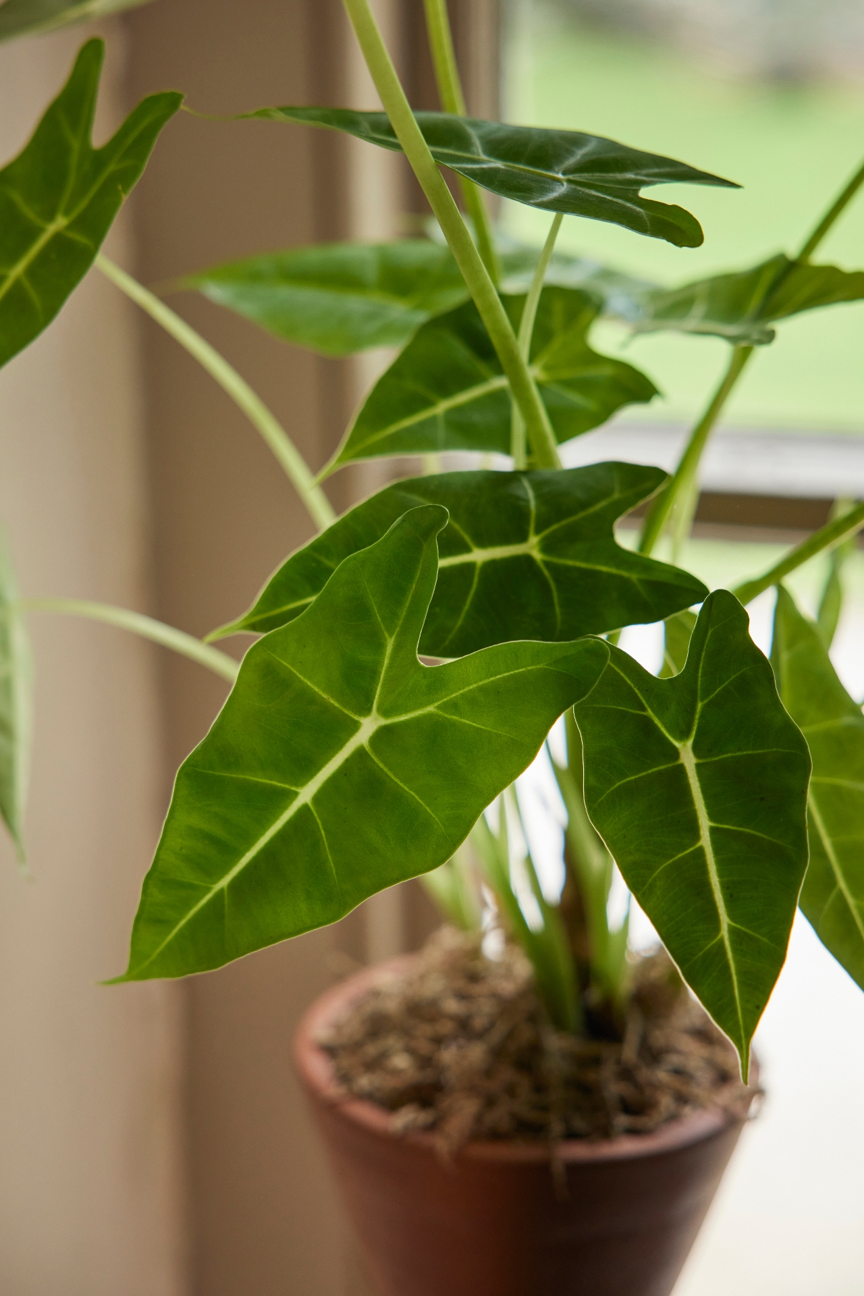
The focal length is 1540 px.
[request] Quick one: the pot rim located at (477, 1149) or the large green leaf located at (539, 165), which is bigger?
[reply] It'd be the pot rim.
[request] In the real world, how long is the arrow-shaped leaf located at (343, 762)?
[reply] I'd say 13.9 cm.
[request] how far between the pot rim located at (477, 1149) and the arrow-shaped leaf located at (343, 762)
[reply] Roughly 19.1 cm in a straight line.
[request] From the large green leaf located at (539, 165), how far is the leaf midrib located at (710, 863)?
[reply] Straight line: 17.7 cm.
